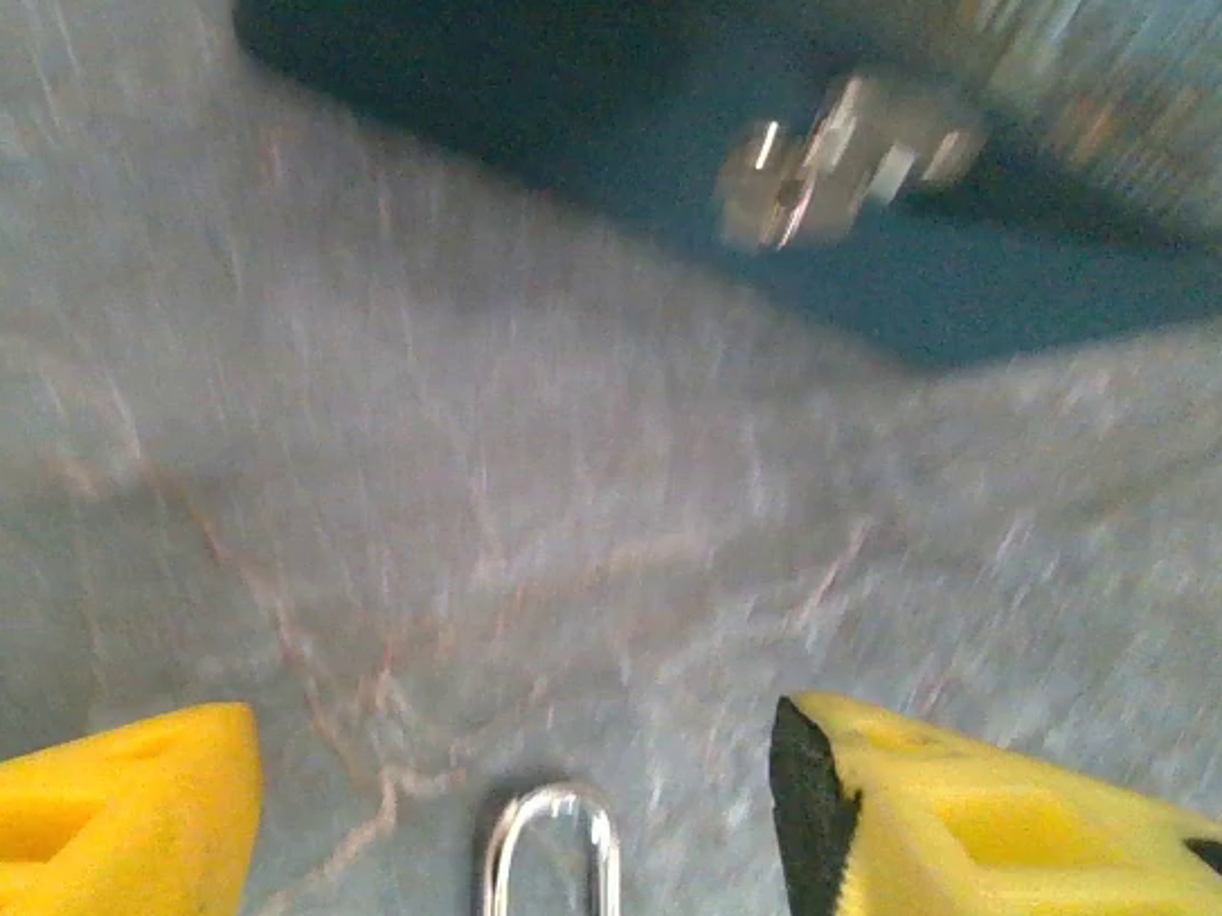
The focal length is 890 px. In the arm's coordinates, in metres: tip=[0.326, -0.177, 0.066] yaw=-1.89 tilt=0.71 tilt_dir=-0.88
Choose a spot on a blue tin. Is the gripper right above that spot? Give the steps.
Blue tin: pixel (466, 32)
Going straight down, the gripper lands at: (375, 675)
Offset right in the image ≈ 0.002 m
Offset up in the image ≈ 0.090 m
Image right, in the arm's axes = (cos(yaw), sin(yaw)) = (cos(-1.89), sin(-1.89)) = (-0.314, -0.949)
Image up, in the arm's axes = (-sin(yaw), cos(yaw)) = (0.949, -0.314)
Move = offset right · image right + offset up · image up = 0.002 · (-0.314, -0.949) + 0.090 · (0.949, -0.314) = (0.085, -0.030) m
Target = tip + move = (0.326, -0.177) + (0.085, -0.030) = (0.411, -0.207) m
Length of the move = √(0.085² + (-0.030)²) = 0.090 m
Lined up (within 0.02 m)? 0.090 ≥ 0.02, so no
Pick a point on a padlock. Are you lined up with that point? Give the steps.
Padlock: pixel (550, 876)
Going straight down, the gripper lands at: (375, 675)
Offset right in the image ≈ 0.031 m
Offset up in the image ≈ -0.035 m
Image right, in the arm's axes = (cos(yaw), sin(yaw)) = (cos(-1.89), sin(-1.89)) = (-0.314, -0.949)
Image up, in the arm's axes = (-sin(yaw), cos(yaw)) = (0.949, -0.314)
Move = offset right · image right + offset up · image up = 0.031 · (-0.314, -0.949) + (-0.035) · (0.949, -0.314) = (-0.043, -0.018) m
Target = tip + move = (0.326, -0.177) + (-0.043, -0.018) = (0.283, -0.195) m
Length of the move = √((-0.043)² + (-0.018)²) = 0.047 m
Lined up (within 0.02 m)? 0.047 ≥ 0.02, so no
